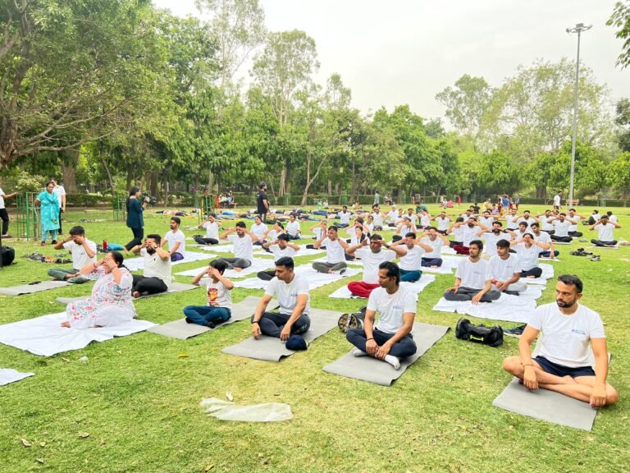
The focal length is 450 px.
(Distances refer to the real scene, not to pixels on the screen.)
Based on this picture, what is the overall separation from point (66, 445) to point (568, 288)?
4565 mm

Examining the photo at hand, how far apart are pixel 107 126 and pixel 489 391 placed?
20.5 m

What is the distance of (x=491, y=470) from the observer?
321 centimetres

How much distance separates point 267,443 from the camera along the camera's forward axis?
139 inches

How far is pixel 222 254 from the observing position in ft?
44.4

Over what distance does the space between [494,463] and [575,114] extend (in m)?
33.1

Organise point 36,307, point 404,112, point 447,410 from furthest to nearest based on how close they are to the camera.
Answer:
point 404,112, point 36,307, point 447,410

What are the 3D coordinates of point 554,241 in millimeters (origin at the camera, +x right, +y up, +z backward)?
(9221, -206, -17203)

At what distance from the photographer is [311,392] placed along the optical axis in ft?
14.6

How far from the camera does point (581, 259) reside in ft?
43.5

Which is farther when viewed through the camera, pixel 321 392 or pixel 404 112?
pixel 404 112

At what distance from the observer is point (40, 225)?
14.6m

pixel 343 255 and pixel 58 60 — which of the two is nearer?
pixel 343 255

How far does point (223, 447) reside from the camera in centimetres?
349

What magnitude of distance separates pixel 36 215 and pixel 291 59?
33798 mm

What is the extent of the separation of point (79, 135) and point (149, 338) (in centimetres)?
2023

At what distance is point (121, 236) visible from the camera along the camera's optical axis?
1658 centimetres

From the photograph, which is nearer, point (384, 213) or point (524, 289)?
point (524, 289)

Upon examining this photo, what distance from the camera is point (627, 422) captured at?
3.88m

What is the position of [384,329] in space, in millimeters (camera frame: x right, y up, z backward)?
(828, -1112, -5328)

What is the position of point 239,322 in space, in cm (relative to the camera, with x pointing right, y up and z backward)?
(-115, -131, -683)

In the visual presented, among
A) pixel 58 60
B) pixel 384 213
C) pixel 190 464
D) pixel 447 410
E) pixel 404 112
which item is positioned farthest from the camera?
pixel 404 112

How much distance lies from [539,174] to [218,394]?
174 feet
